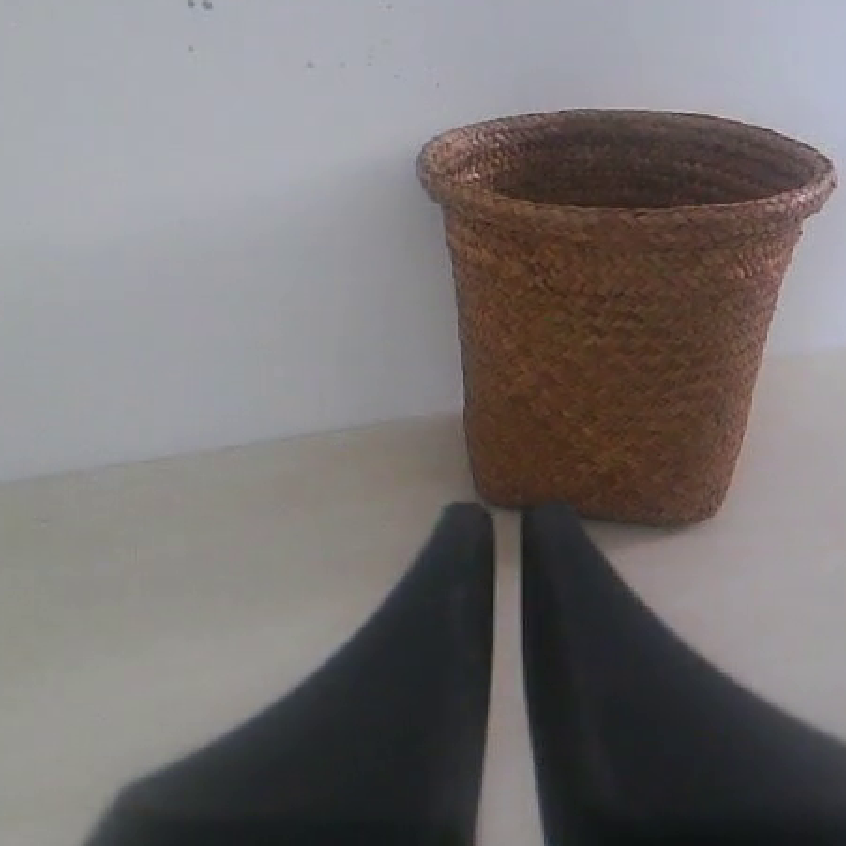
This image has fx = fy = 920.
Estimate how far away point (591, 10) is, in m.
0.61
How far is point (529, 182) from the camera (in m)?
0.65
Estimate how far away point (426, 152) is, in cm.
56.7
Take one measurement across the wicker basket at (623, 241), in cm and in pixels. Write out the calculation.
True size: about 28.5 cm
Edge pixels: (626, 111), (626, 520)
Size in pixels = 520 - 111 = 409 px
